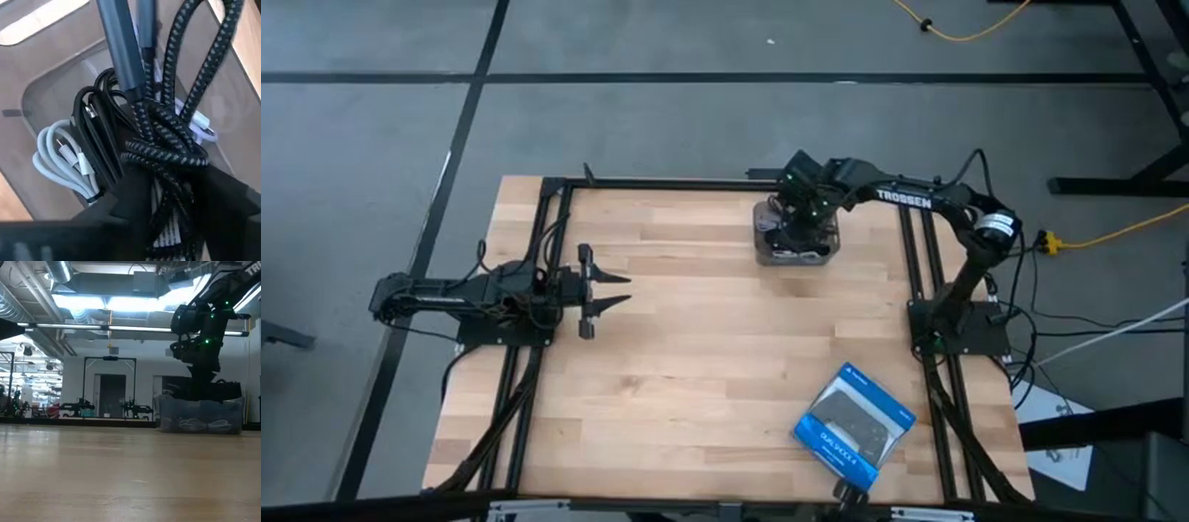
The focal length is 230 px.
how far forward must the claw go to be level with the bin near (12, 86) Around 8.4 cm to go.
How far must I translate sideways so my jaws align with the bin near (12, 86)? I'd say 11.7 cm to the left.
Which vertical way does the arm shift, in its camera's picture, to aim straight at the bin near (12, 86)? Shift up, then it points at the bin near (12, 86).
